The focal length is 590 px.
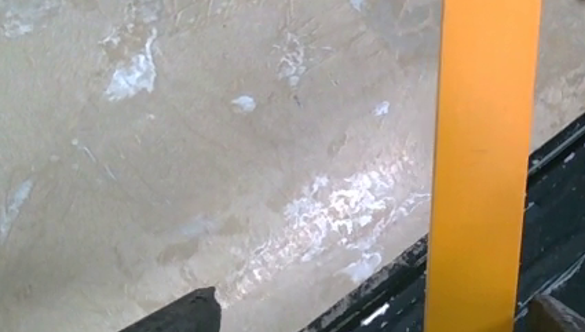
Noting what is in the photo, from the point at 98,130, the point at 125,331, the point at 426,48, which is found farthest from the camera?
the point at 426,48

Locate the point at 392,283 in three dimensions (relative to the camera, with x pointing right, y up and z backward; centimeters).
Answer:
(5.4, -6.3, -31.3)

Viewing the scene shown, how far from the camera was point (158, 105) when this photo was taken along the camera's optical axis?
272mm

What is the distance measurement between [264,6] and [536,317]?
202mm

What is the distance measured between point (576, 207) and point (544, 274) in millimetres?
48

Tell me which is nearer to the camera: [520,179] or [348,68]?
[520,179]

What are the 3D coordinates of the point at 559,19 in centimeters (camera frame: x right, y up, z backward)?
(16.0, 8.8, -33.8)

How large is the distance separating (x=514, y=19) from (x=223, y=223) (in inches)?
7.45

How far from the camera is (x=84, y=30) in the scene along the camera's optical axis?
26.3cm

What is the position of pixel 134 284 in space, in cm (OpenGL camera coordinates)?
(-6.7, -5.2, -27.1)

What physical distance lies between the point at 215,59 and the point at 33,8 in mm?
71

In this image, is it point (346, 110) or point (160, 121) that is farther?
point (346, 110)

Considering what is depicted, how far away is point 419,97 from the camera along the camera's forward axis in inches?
12.22

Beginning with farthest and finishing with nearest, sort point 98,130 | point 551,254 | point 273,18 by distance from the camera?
point 551,254 → point 273,18 → point 98,130

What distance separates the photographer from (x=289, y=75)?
28.9cm

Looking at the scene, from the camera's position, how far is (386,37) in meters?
0.303

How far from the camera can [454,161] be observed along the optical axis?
0.123 meters

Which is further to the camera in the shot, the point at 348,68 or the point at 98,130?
the point at 348,68

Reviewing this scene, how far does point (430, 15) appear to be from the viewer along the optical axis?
1.019ft

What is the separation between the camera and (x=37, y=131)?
0.259m

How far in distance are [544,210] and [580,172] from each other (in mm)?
37

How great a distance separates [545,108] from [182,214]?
0.216 m

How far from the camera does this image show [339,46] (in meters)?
0.296
